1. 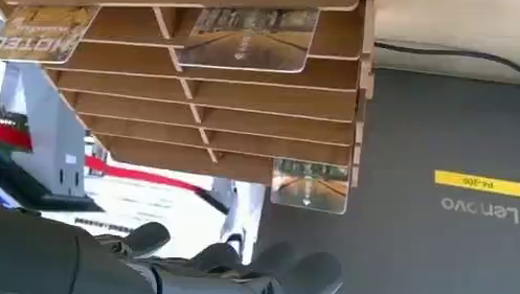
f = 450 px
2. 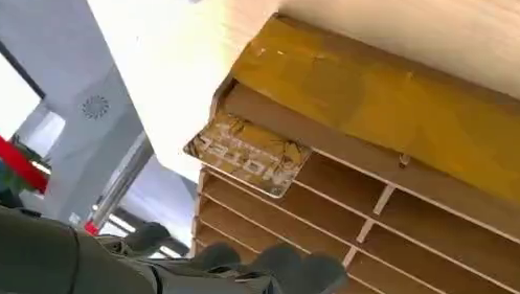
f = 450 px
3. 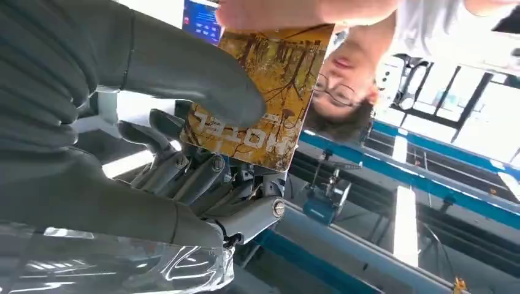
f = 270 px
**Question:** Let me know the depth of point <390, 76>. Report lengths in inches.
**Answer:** 67.2

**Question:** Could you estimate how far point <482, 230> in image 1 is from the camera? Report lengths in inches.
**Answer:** 15.3

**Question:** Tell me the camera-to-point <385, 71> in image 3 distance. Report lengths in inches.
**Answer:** 67.0

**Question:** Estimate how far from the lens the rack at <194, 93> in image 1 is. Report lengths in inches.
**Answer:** 11.2

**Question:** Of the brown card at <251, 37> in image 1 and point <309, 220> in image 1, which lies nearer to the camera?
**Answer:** brown card at <251, 37> in image 1

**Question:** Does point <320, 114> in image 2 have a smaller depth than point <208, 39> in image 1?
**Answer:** No

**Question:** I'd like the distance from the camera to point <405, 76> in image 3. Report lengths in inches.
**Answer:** 70.5

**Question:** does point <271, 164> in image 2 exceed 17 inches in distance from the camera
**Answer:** No

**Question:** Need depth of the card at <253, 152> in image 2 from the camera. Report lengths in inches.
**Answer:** 9.1

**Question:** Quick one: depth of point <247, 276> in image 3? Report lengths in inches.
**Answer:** 79.3

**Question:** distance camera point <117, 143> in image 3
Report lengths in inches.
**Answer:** 122.4

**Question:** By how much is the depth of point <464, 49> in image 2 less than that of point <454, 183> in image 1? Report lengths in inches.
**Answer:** 7.1

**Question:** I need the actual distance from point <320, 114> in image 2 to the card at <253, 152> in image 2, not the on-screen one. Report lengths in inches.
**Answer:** 1.6

